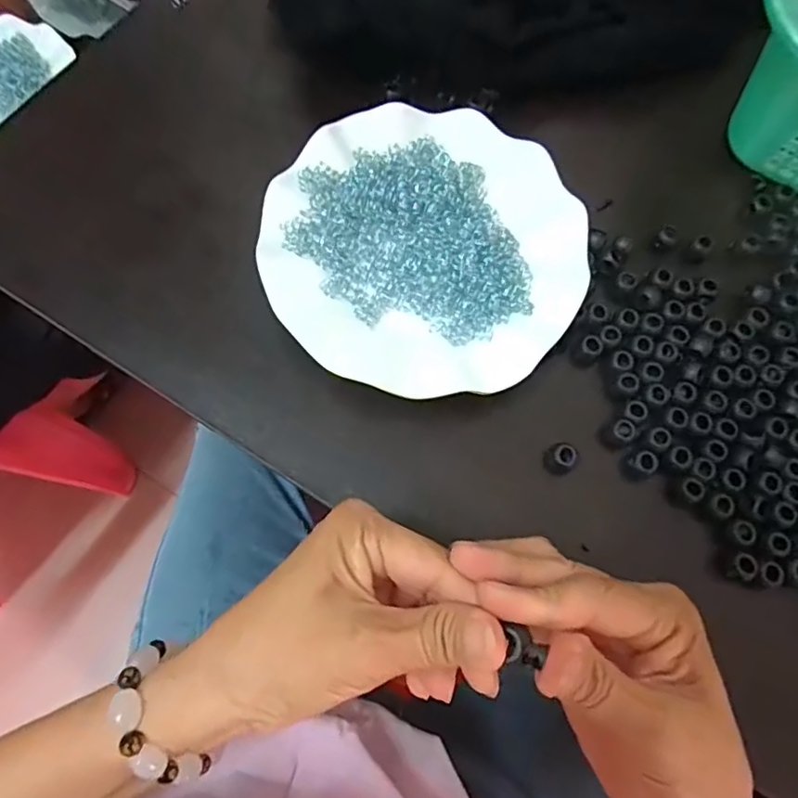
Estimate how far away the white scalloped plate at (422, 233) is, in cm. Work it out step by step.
Edges: (255, 250), (587, 250)
Actual size ~ 20.0 cm
Size in the image = 587 - 255 = 332 px
Focal length ~ 560 px
Distance from the camera = focal length * actual size / size in the image = 560 * 20.0 / 332 = 33.7 cm
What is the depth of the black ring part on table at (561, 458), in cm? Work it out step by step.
Edges: (543, 458), (578, 458)
Actual size ~ 2.0 cm
Size in the image = 578 - 543 = 35 px
Distance from the camera = focal length * actual size / size in the image = 560 * 2.0 / 35 = 32.0 cm
